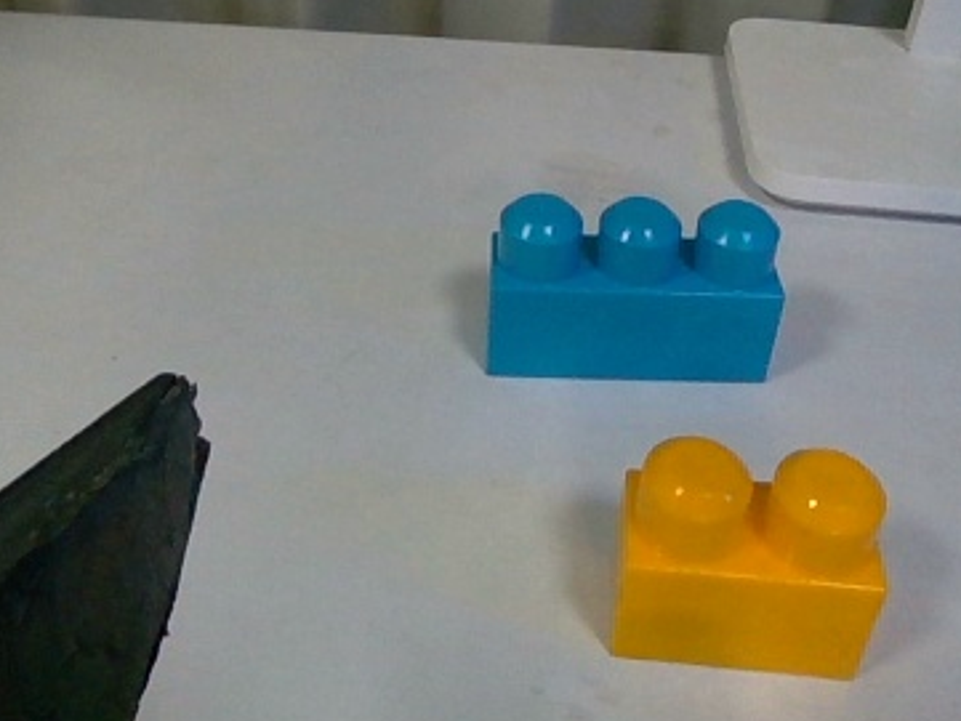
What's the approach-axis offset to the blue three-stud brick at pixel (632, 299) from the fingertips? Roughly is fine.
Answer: About 20 centimetres
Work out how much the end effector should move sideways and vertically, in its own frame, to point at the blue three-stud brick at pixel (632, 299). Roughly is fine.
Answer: Right 2 centimetres / down 12 centimetres
